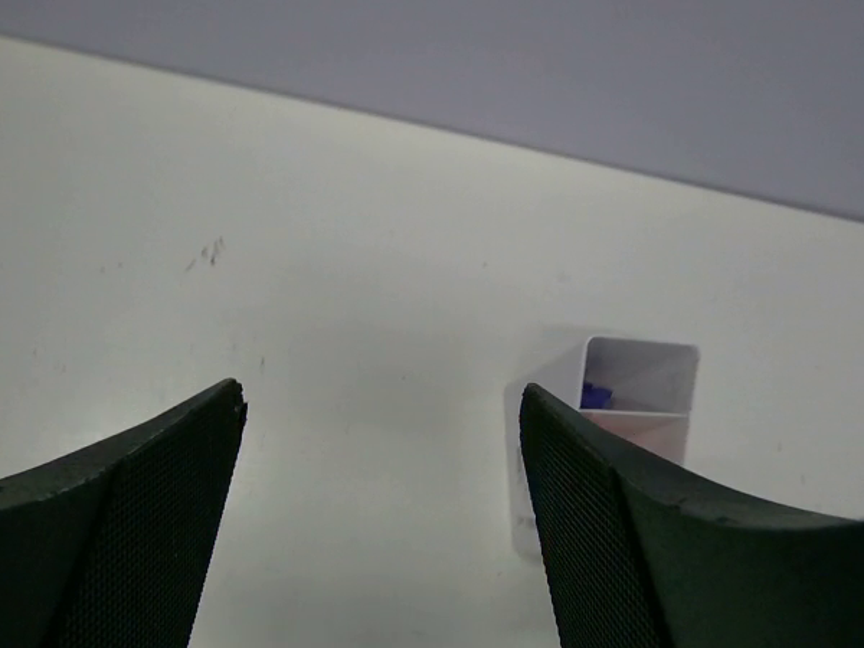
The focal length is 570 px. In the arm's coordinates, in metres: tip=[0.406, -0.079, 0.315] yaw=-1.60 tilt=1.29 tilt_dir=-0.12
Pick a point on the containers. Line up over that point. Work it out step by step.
Containers: pixel (637, 360)
Where the gripper would land: (284, 496)
Offset right in the image ≈ 0.249 m
Offset up in the image ≈ 0.098 m
Image right, in the arm's axes = (cos(yaw), sin(yaw)) = (cos(-1.60), sin(-1.60)) = (-0.029, -1.000)
Image up, in the arm's axes = (-sin(yaw), cos(yaw)) = (1.000, -0.029)
Move = offset right × image right + offset up × image up = 0.249 × (-0.029, -1.000) + 0.098 × (1.000, -0.029) = (0.091, -0.252) m
Goal = tip + move = (0.406, -0.079) + (0.091, -0.252) = (0.497, -0.331) m
Length of the move = √(0.091² + (-0.252)²) = 0.268 m
Lined up before moving (within 0.02 m)? 0.268 ≥ 0.02, so no
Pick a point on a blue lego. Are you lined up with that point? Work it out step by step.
Blue lego: pixel (596, 398)
Where the gripper would land: (284, 496)
Offset right in the image ≈ 0.232 m
Offset up in the image ≈ 0.076 m
Image right, in the arm's axes = (cos(yaw), sin(yaw)) = (cos(-1.60), sin(-1.60)) = (-0.029, -1.000)
Image up, in the arm's axes = (-sin(yaw), cos(yaw)) = (1.000, -0.029)
Move = offset right × image right + offset up × image up = 0.232 × (-0.029, -1.000) + 0.076 × (1.000, -0.029) = (0.069, -0.234) m
Goal = tip + move = (0.406, -0.079) + (0.069, -0.234) = (0.475, -0.313) m
Length of the move = √(0.069² + (-0.234)²) = 0.244 m
Lined up (within 0.02 m)? 0.244 ≥ 0.02, so no
